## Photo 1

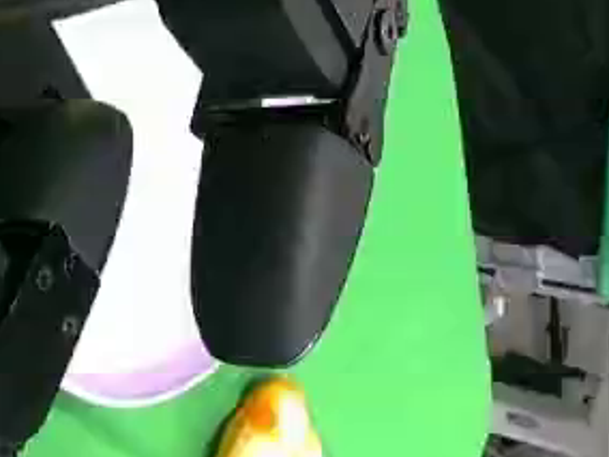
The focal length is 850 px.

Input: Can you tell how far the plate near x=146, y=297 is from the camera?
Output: ~361 millimetres.
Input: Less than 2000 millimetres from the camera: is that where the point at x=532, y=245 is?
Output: Yes.
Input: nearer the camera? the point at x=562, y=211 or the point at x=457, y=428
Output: The point at x=457, y=428.
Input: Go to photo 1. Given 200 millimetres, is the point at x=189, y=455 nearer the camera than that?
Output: No.
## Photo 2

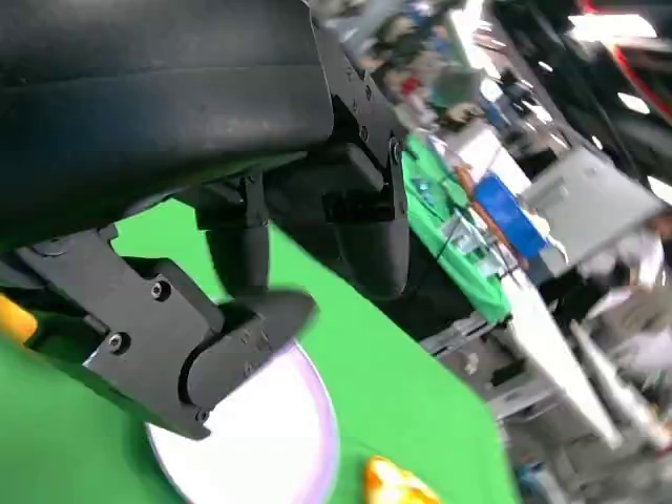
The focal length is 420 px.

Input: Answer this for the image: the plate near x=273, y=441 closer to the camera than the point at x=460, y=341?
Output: Yes.
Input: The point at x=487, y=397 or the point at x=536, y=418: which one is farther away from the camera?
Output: The point at x=536, y=418.
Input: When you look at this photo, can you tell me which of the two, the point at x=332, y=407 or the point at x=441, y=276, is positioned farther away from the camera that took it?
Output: The point at x=441, y=276.
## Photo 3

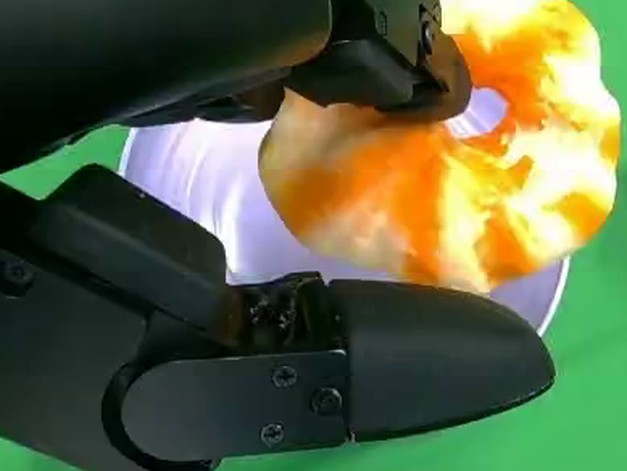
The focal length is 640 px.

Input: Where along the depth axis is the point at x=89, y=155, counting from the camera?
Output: ~299 millimetres.
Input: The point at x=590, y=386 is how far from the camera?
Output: ~283 millimetres.
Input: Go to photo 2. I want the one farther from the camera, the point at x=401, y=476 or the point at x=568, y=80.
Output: The point at x=568, y=80.
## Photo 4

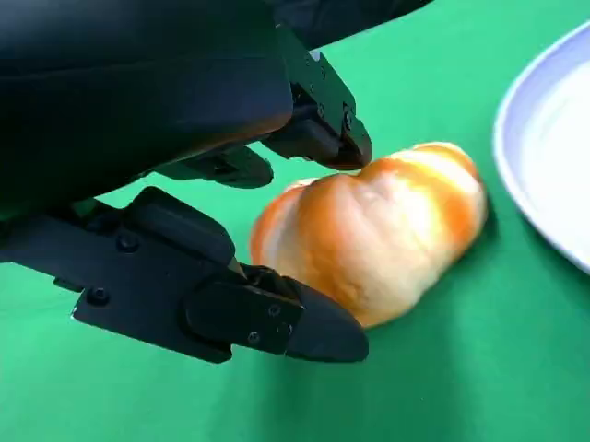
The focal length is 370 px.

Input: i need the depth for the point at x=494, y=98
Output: ~211 millimetres.
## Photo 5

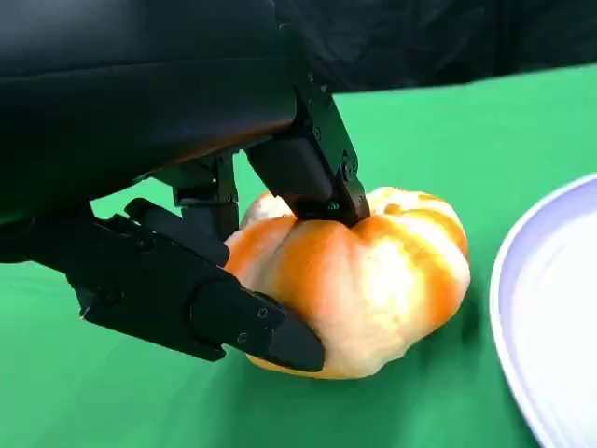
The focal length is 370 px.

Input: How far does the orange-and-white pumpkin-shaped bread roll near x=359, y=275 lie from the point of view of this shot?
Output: ~119 millimetres.
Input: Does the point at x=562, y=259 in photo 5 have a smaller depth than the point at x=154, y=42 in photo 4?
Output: No.
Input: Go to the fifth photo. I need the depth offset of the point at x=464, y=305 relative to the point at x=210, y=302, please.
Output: ~77 millimetres.
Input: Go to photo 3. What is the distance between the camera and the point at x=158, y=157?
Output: ~286 millimetres.
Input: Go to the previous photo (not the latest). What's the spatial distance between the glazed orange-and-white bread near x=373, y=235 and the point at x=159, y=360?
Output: ~146 millimetres.
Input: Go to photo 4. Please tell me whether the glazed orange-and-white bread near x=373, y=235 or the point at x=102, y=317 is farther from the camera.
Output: The glazed orange-and-white bread near x=373, y=235.
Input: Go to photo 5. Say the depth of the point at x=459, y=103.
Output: ~336 millimetres.
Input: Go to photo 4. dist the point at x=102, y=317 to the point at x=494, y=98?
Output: ~226 millimetres.
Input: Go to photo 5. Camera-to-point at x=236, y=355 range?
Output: ~182 millimetres.
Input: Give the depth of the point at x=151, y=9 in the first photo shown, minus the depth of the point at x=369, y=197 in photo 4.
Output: 203 millimetres.
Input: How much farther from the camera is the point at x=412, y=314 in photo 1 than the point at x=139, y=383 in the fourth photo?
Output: 433 millimetres.
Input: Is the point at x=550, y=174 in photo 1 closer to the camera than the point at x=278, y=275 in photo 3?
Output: No.
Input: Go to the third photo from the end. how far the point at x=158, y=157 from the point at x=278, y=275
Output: ~75 millimetres.
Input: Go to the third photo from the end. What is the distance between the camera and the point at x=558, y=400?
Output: ~279 millimetres.
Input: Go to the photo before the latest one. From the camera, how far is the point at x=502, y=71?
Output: ~224 millimetres.
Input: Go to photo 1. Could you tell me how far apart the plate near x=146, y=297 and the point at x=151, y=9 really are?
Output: ~120 millimetres.
